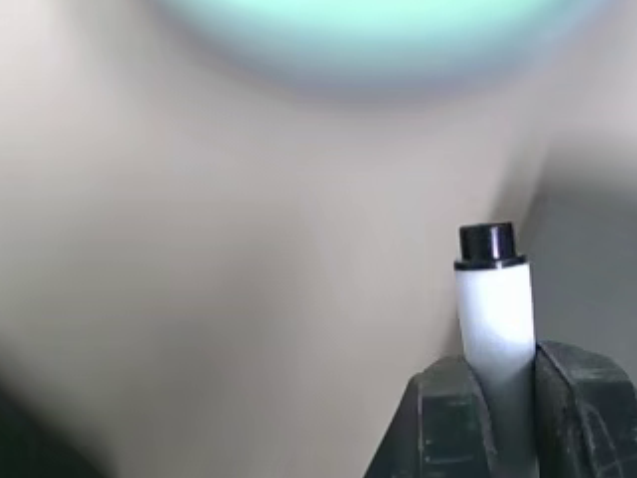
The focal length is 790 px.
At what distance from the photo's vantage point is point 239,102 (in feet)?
0.91

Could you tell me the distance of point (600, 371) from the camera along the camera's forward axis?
81mm

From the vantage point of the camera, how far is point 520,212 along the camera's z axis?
0.819 ft

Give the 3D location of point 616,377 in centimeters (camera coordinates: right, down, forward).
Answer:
(3.1, 1.4, 7.8)

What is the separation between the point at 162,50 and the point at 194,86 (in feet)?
0.06

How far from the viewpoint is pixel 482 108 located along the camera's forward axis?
0.27 metres

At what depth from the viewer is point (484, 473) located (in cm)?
6.6

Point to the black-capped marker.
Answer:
(496, 305)

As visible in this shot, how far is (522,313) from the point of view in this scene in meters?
0.09

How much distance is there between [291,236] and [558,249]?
0.278ft

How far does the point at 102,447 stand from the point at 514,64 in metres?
0.18

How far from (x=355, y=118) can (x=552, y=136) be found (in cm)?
6.7

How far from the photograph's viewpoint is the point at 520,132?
265 mm

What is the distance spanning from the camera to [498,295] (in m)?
0.09

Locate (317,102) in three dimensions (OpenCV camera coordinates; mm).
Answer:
(0, -46, 275)
